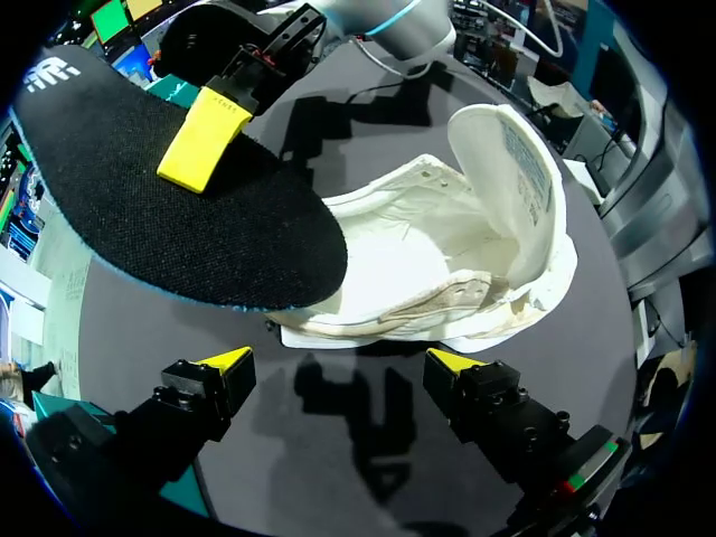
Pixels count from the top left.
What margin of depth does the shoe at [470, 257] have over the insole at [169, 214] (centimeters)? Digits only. 11.8
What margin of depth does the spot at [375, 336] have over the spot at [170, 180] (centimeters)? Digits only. 5.9
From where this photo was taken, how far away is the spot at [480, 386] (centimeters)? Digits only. 6.1
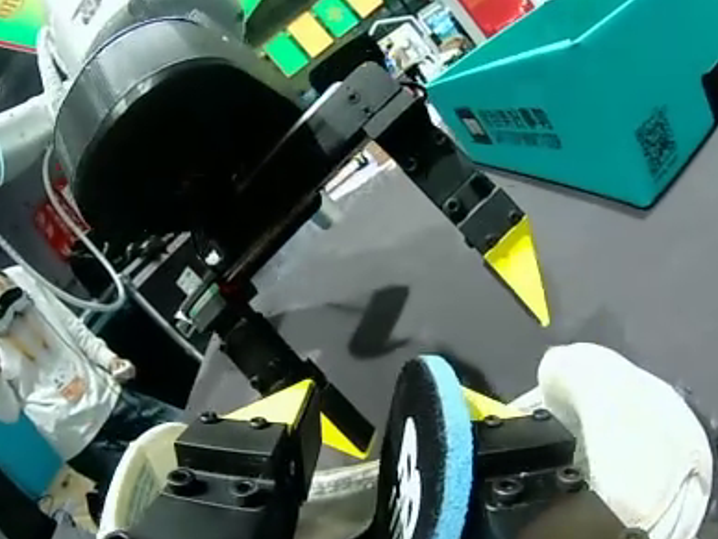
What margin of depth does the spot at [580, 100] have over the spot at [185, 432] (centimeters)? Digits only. 14.8
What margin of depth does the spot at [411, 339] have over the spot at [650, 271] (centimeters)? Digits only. 14.3
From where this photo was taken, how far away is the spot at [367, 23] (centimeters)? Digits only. 605.7
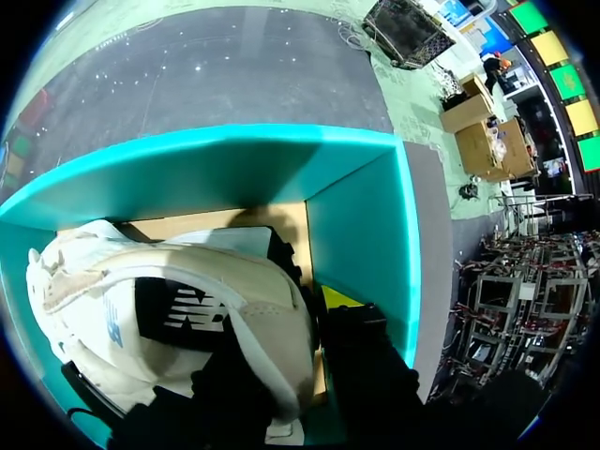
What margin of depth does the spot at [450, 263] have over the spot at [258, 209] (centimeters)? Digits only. 10.3
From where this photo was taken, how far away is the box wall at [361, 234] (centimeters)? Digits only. 11.3
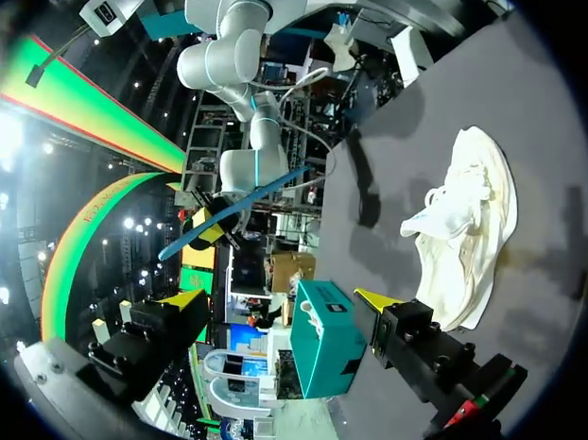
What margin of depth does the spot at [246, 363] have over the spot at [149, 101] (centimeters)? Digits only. 139.5
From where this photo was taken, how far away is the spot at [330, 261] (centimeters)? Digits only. 84.7
